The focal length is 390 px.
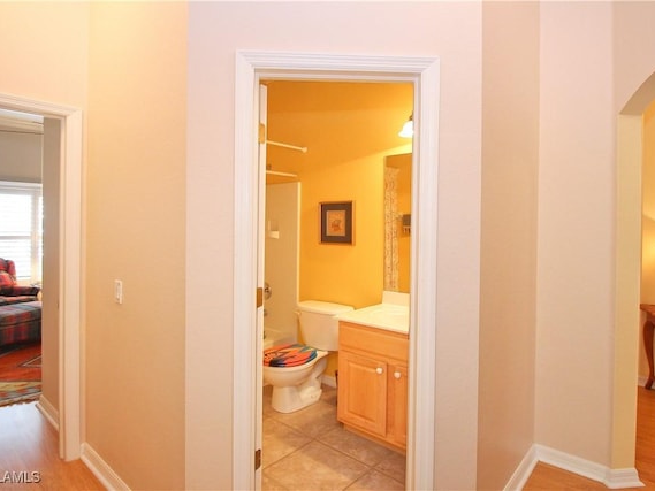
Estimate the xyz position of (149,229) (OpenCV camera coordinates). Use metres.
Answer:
(-0.81, -0.07, 1.79)

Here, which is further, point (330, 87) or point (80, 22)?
point (330, 87)

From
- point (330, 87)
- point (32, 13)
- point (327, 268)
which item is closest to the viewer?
point (32, 13)

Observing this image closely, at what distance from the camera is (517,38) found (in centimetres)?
201

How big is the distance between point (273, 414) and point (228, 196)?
79.4 inches

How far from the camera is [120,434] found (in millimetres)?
2002

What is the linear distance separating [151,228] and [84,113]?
3.26 feet

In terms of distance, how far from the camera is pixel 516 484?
2081 millimetres

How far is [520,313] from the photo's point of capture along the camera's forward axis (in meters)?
2.13

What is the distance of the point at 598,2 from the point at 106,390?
3.42 m

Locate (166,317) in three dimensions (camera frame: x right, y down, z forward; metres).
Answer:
(-0.70, 0.32, 1.70)

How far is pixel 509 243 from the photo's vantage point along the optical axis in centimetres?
196

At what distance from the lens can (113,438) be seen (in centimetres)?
205

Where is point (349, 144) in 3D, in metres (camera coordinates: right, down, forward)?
(0.18, -0.82, 3.16)

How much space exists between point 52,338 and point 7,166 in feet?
13.4

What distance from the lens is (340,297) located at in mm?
3386

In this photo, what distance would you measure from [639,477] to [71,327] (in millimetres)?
3288

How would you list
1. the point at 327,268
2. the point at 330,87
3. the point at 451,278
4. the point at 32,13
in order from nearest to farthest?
the point at 451,278, the point at 32,13, the point at 330,87, the point at 327,268

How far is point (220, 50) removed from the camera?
158 cm

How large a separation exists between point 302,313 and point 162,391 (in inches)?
65.9

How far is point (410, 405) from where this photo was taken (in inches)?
67.1

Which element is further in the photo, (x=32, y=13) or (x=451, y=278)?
(x=32, y=13)

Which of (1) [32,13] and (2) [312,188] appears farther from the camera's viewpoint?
(2) [312,188]
